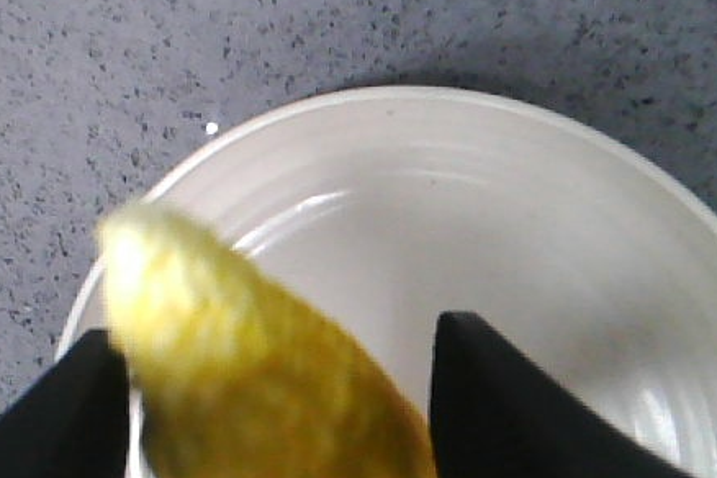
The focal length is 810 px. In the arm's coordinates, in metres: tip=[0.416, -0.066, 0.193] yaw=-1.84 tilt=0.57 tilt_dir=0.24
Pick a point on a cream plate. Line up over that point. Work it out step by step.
Cream plate: at (405, 205)
Going straight down, the gripper lands at: (281, 373)
Offset right in the picture ≈ 0.006 m
Offset up in the picture ≈ 0.033 m
Picture right, in the arm's axes = (cos(yaw), sin(yaw)) = (cos(-1.84), sin(-1.84)) = (-0.266, -0.964)
Picture up, in the arm's axes = (-sin(yaw), cos(yaw)) = (0.964, -0.266)
Move = offset right * picture right + offset up * picture up = 0.006 * (-0.266, -0.964) + 0.033 * (0.964, -0.266) = (0.030, -0.015) m
Target = tip + move = (0.416, -0.066) + (0.030, -0.015) = (0.446, -0.081) m
Distance to move = sqrt(0.030^2 + (-0.015)^2) = 0.034 m
Lined up already (within 0.02 m)? 0.034 >= 0.02, so no
